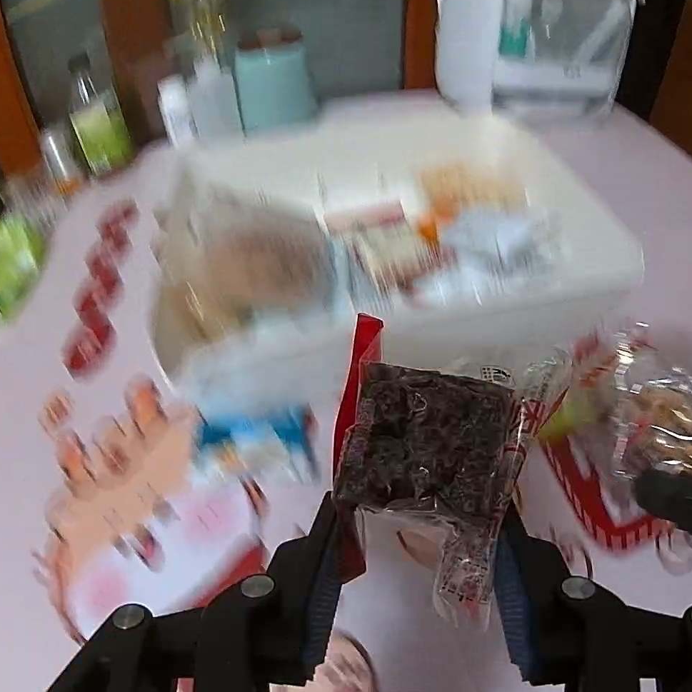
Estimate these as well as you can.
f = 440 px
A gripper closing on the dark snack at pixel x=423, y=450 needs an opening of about 0.036 metres.
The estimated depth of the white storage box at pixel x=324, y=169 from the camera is 0.369 metres.
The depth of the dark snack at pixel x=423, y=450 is 0.103 metres.
